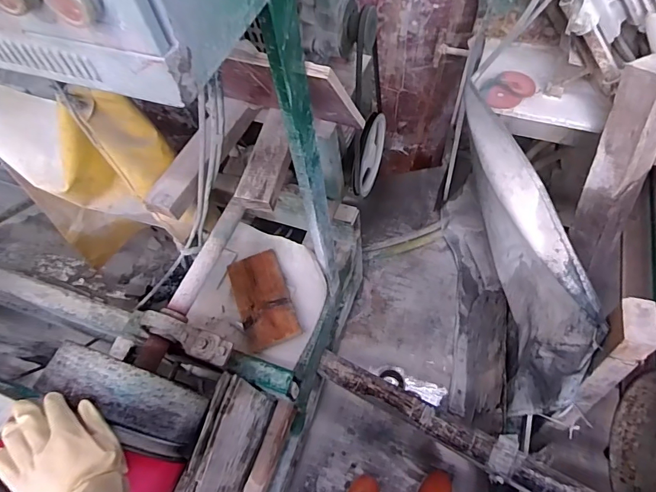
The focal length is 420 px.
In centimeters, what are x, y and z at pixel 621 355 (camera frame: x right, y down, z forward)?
(45.7, 17.1, 61.6)

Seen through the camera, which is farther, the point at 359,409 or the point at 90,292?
the point at 90,292

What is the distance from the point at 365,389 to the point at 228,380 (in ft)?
1.203

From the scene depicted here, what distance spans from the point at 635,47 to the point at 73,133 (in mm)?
1058

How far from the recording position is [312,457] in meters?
1.157

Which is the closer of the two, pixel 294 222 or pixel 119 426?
pixel 119 426

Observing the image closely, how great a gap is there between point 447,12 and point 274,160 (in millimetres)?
662

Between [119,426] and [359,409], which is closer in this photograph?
[119,426]

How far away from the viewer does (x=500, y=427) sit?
3.329 feet

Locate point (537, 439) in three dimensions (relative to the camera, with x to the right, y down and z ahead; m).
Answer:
(0.549, 0.505, 1.052)

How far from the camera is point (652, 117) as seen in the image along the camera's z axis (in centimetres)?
69.7

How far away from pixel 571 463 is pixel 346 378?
68.6cm

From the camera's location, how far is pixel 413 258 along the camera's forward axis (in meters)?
1.447

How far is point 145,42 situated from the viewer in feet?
1.024

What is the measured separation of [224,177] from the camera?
1.035 metres

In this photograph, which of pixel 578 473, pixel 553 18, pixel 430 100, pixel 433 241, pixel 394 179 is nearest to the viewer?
pixel 553 18

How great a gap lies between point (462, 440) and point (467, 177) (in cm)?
88.8

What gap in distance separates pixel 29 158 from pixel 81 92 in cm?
29.9

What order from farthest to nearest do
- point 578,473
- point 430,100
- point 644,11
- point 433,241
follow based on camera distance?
point 433,241, point 430,100, point 578,473, point 644,11

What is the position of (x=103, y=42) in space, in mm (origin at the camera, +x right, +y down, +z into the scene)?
(-164, -150, 324)

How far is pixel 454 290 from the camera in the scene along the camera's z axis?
138.8 centimetres

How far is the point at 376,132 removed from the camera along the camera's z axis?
101.8 centimetres

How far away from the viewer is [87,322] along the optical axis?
0.921 meters
